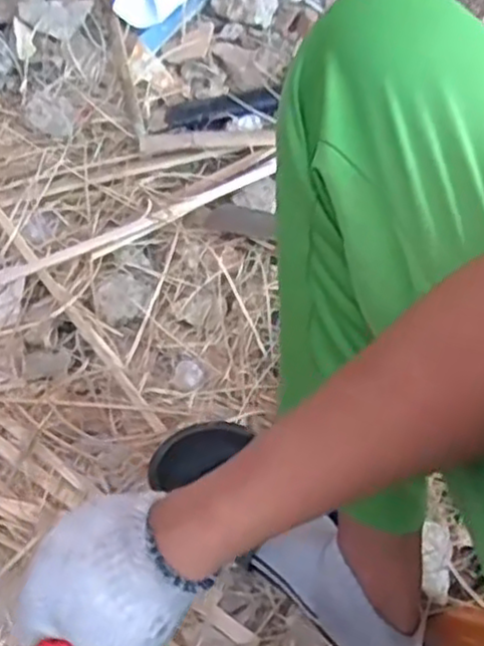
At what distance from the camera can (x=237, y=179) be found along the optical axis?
89.5cm

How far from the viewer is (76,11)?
102.8 centimetres

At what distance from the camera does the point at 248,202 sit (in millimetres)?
879

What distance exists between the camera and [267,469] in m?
0.362

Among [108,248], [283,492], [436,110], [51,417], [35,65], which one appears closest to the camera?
[283,492]

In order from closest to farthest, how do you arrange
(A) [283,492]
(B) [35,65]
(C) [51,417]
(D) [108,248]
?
(A) [283,492], (C) [51,417], (D) [108,248], (B) [35,65]

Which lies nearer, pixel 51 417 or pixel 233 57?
pixel 51 417

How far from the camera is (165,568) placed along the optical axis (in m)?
0.376

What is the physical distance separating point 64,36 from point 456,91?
2.445ft

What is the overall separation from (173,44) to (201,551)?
2.736 ft

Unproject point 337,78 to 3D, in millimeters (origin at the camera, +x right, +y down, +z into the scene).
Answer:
(55, -142, 435)

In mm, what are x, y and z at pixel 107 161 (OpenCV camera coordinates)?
(-168, -201, 909)

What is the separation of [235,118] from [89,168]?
0.662 ft

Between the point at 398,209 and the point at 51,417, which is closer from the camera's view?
the point at 398,209

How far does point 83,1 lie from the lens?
1034 mm

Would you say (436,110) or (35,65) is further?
(35,65)

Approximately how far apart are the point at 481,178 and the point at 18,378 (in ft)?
1.811

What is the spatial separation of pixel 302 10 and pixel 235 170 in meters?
0.300

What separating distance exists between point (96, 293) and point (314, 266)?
1.269 feet

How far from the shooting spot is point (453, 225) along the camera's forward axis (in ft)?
1.402

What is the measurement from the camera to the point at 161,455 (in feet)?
2.312

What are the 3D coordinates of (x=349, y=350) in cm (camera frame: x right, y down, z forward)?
(7.7, 2.0, 52.3)

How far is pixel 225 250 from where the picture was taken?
0.856 m
